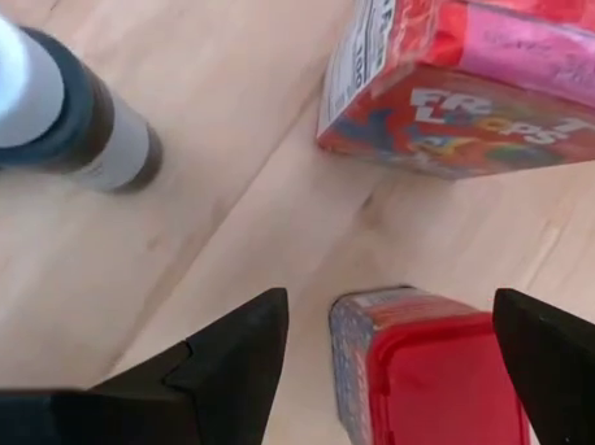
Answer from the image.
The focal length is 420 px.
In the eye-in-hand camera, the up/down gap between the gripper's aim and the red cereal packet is 5.5 cm up.
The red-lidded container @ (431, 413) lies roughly 3.5 cm from the fingertips.
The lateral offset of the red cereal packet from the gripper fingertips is 1.5 cm right.
